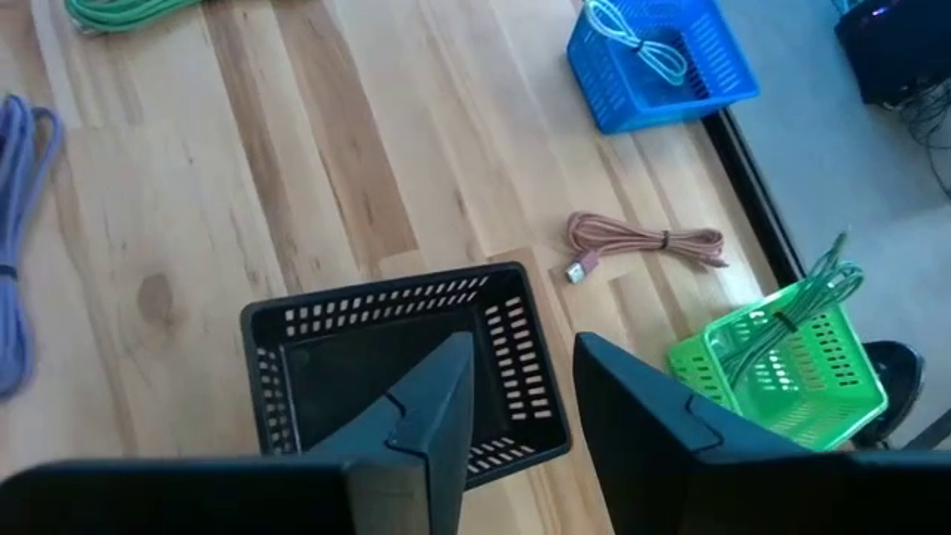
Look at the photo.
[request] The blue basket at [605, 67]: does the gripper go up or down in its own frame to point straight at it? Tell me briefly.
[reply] Move up.
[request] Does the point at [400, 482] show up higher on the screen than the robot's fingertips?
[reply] No.
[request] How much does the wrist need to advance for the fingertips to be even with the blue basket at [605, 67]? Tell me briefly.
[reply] Still 323 millimetres.
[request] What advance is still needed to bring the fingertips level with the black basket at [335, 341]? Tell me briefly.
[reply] The black basket at [335, 341]: 160 millimetres.
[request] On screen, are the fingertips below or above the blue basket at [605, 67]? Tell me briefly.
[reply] The fingertips appear below the blue basket at [605, 67] in the 2D image.
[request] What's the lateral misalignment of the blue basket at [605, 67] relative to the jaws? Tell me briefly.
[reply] Best guess: 86 millimetres to the right.
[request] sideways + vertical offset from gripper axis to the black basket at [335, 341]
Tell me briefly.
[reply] It's 101 millimetres to the left and 87 millimetres down.
